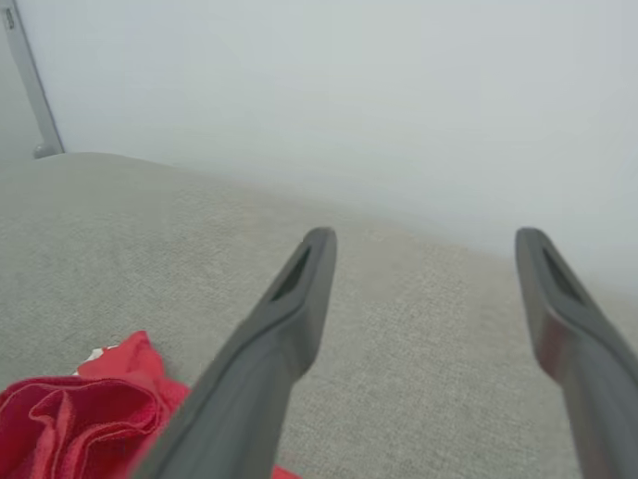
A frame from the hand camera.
Input: Nearer to camera: the garment near column 51, row 451, or the spot at pixel column 224, row 415?
Output: The spot at pixel column 224, row 415.
Input: In the actual world, the grey metal post near column 14, row 34 is how far from the garment near column 51, row 451 in cm? Round it.
Output: 104 centimetres.
Input: Check if the grey metal post near column 14, row 34 is closer to camera than the spot at pixel column 247, row 288. Reply YES or NO.
Output: NO.
Input: Depth to the spot at pixel column 319, row 255, please. Report lengths in cm. Round it.
Output: 10 centimetres.
Input: What's the length of the vector from the spot at pixel column 193, row 163 to the spot at pixel column 247, row 288 in cm? Round it.
Output: 55 centimetres.
